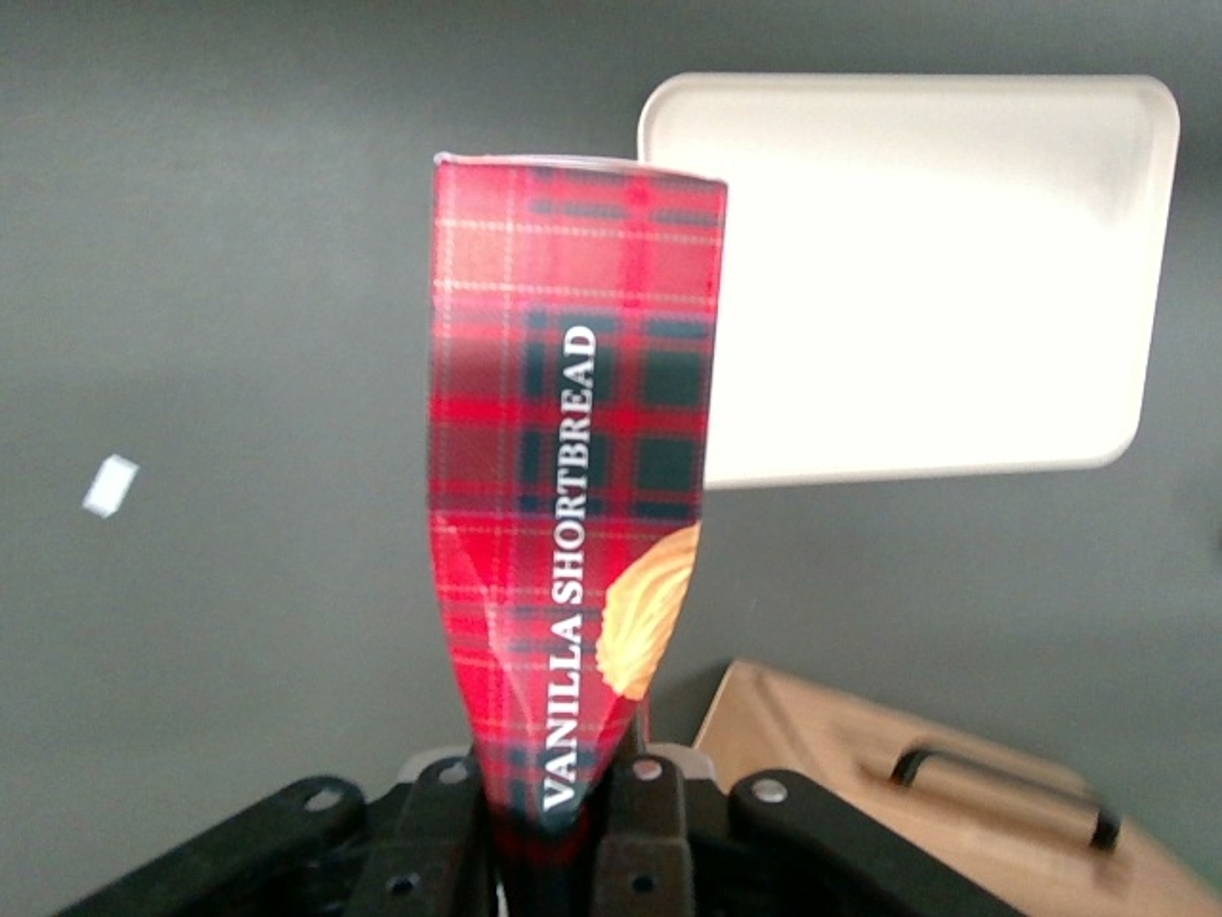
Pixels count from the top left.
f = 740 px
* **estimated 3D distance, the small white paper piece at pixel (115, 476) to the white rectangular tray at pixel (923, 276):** 22 in
